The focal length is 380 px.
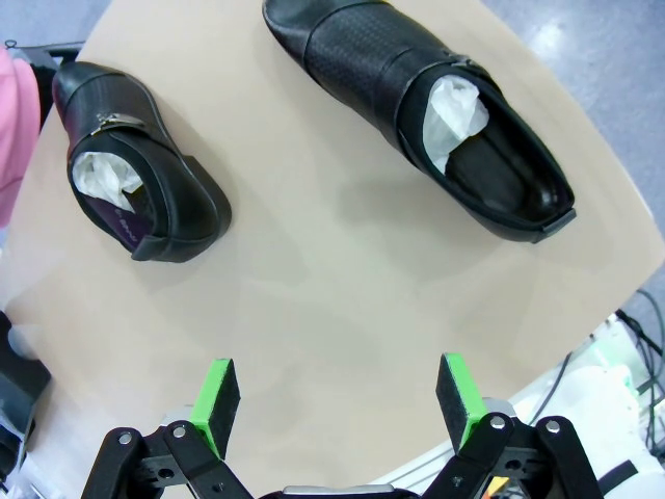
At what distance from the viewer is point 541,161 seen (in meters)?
0.203

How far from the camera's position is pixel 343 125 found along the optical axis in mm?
293

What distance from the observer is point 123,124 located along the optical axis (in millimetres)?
252

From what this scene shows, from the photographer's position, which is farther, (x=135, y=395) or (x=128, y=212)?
(x=135, y=395)

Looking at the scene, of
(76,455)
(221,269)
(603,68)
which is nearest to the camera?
(221,269)

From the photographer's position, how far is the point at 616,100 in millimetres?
935

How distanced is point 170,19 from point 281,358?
0.356 m

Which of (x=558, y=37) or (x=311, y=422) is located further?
(x=558, y=37)

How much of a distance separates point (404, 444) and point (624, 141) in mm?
1245

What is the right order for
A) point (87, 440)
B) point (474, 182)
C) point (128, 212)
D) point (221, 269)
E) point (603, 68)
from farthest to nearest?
1. point (603, 68)
2. point (87, 440)
3. point (221, 269)
4. point (128, 212)
5. point (474, 182)

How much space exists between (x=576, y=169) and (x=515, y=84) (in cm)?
8.6

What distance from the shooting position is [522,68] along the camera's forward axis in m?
0.250

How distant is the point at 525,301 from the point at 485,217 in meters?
0.134

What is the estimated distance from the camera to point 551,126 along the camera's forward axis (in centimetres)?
25.8

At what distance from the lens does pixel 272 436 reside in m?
0.400

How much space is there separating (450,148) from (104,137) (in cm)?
25.2

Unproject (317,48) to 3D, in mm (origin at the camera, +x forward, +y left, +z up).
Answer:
(240, 11, 148)

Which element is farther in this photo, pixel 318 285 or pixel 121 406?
pixel 121 406

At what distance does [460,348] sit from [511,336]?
49 mm

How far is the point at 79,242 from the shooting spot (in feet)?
1.262

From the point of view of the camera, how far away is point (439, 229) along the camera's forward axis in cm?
30.1

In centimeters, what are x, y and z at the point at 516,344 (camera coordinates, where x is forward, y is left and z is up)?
(31.4, -17.0, -8.1)

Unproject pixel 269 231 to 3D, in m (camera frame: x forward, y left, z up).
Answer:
(0.331, 0.056, 0.023)
